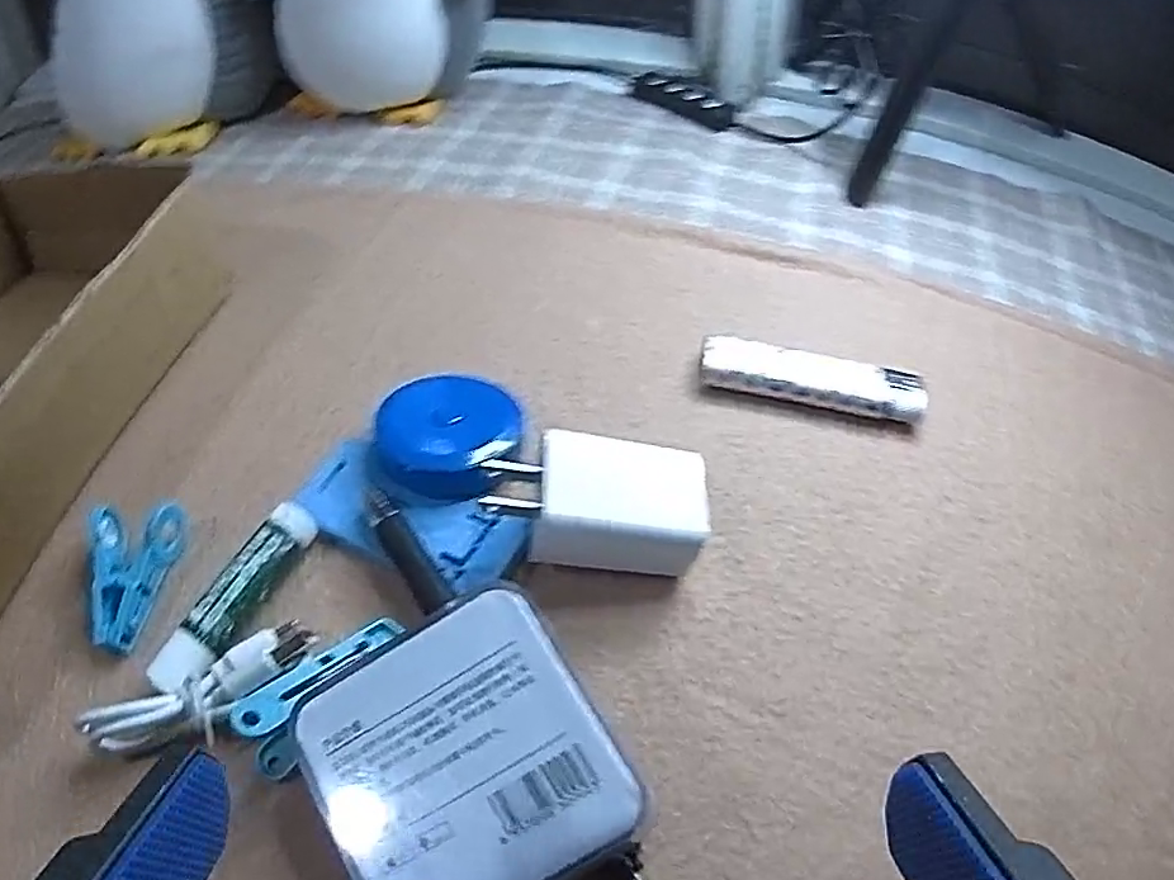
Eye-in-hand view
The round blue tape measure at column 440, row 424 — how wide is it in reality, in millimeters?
About 48 millimeters
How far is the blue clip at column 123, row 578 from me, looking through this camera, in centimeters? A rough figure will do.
About 22 centimeters
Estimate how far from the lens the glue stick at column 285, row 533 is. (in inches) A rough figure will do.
About 9 inches
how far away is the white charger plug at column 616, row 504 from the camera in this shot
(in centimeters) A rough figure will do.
About 21 centimeters
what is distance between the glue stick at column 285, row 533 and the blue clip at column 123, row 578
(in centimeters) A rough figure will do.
About 6 centimeters
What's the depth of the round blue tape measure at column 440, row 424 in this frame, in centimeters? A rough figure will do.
About 25 centimeters
